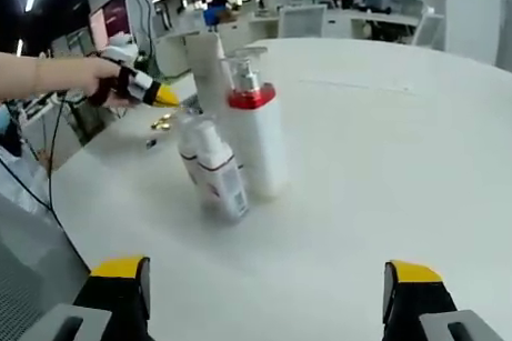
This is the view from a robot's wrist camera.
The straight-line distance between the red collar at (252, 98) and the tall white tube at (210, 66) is 2.1 inches.
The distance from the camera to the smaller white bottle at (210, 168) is 8.0 inches.
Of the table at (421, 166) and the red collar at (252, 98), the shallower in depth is the red collar.
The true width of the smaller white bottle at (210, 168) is 1.5 inches.
